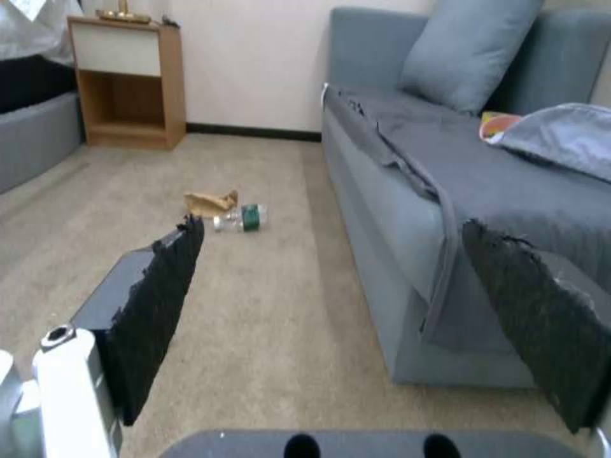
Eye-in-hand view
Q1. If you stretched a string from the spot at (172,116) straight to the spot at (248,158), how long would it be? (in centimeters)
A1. 43.5 cm

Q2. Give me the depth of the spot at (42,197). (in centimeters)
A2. 108.1 cm

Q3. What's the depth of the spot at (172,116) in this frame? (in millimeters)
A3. 1615 mm

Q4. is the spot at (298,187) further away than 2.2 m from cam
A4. no

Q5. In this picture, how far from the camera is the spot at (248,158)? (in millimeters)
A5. 1609 mm

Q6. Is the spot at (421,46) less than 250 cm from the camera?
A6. yes

